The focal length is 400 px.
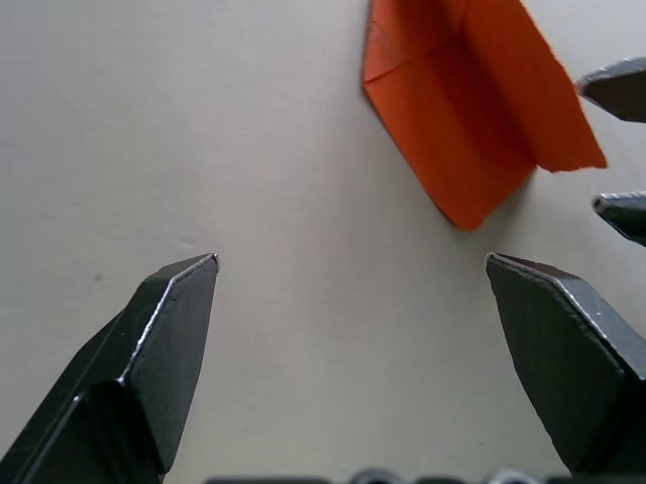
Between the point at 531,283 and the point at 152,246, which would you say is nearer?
the point at 531,283

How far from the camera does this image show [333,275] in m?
0.157

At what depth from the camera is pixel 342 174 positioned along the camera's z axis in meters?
0.170

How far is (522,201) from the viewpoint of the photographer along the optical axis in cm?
20.6

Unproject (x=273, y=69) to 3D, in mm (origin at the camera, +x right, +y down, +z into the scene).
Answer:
(-22, -74, 171)

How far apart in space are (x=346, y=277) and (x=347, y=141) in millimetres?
61

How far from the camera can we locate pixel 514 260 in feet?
0.301

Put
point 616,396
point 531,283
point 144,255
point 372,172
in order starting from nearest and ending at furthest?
1. point 616,396
2. point 531,283
3. point 144,255
4. point 372,172

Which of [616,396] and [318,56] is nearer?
[616,396]

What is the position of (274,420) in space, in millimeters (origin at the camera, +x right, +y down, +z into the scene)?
(-17, 62, 134)

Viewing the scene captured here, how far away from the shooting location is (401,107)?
0.191 metres

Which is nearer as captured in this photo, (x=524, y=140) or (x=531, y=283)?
(x=531, y=283)

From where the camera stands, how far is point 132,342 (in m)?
0.063

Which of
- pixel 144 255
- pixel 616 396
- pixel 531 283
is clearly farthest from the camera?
pixel 144 255

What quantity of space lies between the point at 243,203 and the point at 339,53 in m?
0.090

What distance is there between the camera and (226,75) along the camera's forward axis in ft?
0.530

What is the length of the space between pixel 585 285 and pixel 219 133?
130mm

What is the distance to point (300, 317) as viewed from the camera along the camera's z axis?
14.8 centimetres

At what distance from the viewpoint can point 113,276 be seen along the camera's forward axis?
12.8 cm

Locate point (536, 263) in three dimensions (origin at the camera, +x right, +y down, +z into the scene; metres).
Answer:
(0.048, 0.005, 0.089)

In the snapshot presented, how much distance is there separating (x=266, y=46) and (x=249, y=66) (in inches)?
0.55

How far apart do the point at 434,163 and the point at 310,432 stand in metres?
0.130

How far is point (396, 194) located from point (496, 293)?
0.087 metres
